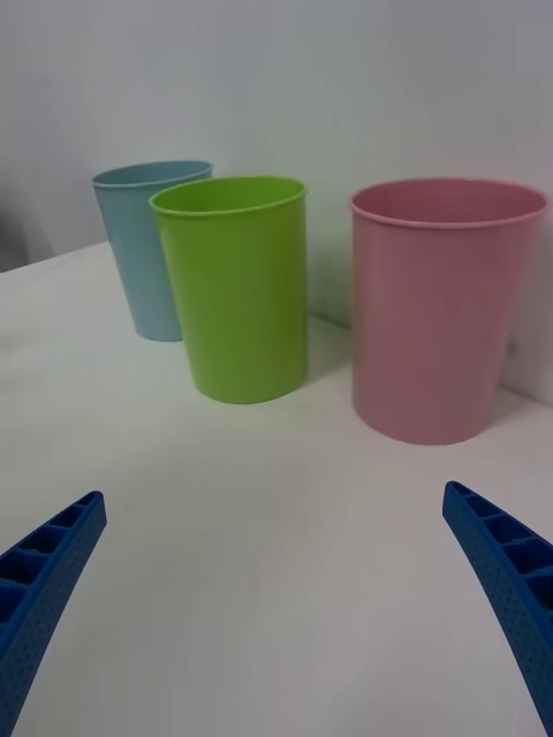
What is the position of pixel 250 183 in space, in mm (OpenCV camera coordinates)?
(-25, -221, 529)

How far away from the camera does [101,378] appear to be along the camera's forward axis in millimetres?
588

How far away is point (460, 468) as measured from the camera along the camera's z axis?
0.420 metres

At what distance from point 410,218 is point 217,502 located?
0.344 m

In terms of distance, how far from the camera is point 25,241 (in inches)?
63.26

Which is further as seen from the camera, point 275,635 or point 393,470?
point 393,470

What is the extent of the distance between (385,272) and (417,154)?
19.0cm

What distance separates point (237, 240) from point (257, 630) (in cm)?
31.7

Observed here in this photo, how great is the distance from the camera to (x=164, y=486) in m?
0.425

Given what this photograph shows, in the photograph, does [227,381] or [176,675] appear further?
[227,381]

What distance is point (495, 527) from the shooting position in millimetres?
116

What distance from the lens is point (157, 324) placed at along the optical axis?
642 millimetres

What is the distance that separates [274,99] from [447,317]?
1.285 feet

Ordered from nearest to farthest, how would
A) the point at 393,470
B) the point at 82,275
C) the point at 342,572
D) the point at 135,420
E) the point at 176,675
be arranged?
the point at 176,675 → the point at 342,572 → the point at 393,470 → the point at 135,420 → the point at 82,275

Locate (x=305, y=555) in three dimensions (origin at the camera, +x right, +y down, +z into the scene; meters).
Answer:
(0.027, 0.145, 0.356)

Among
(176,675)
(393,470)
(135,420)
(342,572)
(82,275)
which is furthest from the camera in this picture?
(82,275)

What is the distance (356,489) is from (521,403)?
0.738 ft

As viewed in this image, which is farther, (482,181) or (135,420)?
(135,420)

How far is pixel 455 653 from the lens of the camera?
0.289 m

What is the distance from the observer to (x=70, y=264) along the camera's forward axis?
37.99 inches

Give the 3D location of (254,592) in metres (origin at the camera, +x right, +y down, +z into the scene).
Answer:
(-0.013, 0.163, 0.333)

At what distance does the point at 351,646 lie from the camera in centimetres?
29.7

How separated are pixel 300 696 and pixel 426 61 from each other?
53.8 centimetres
